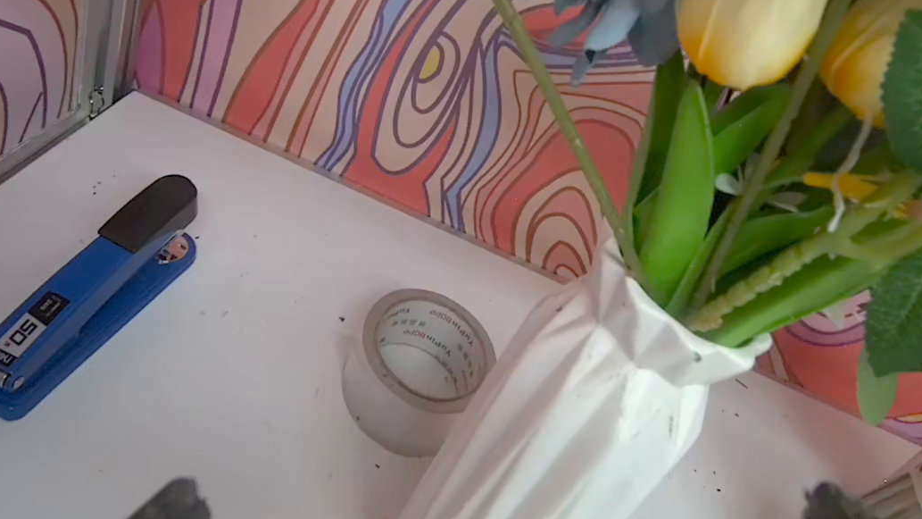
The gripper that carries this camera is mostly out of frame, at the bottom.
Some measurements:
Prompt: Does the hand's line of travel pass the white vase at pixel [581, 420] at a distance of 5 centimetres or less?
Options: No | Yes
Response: No

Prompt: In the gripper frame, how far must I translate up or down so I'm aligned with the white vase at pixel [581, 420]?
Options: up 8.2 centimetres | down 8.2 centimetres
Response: down 8.2 centimetres

